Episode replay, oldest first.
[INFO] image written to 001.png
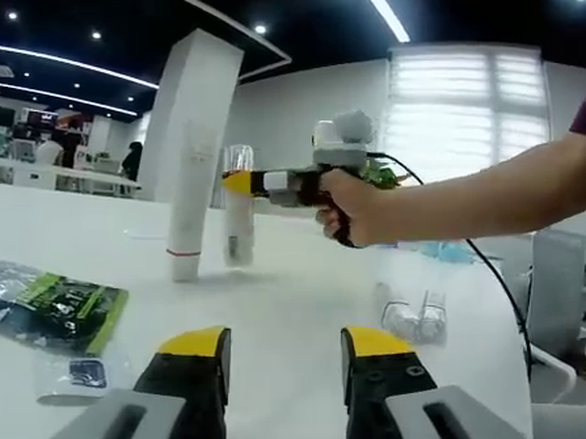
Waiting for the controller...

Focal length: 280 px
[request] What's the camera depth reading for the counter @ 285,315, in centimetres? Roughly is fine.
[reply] I'd say 27 centimetres.
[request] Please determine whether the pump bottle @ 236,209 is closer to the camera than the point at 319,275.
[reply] yes
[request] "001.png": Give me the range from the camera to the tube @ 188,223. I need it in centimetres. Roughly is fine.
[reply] Looks like 29 centimetres.
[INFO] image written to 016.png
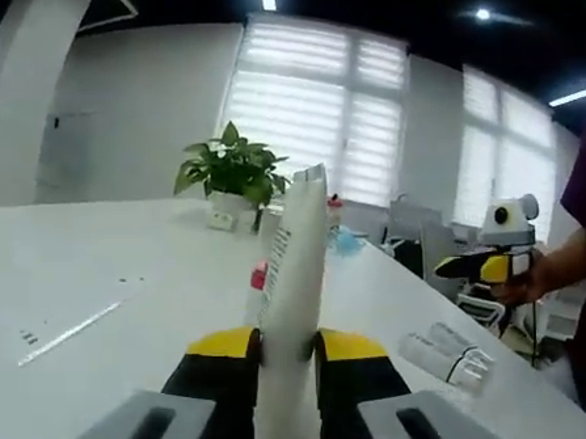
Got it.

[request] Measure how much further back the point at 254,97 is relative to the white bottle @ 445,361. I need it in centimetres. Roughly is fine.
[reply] The point at 254,97 is farther by 211 centimetres.
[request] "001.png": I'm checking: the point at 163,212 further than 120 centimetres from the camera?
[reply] no
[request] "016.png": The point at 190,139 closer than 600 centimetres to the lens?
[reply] yes
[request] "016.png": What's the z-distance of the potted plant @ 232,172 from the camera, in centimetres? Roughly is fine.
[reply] The camera is 93 centimetres from the potted plant @ 232,172.
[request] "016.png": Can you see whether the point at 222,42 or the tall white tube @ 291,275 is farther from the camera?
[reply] The more distant is the point at 222,42.
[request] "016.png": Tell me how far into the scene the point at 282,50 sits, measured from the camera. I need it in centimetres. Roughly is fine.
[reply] Estimated at 232 centimetres.
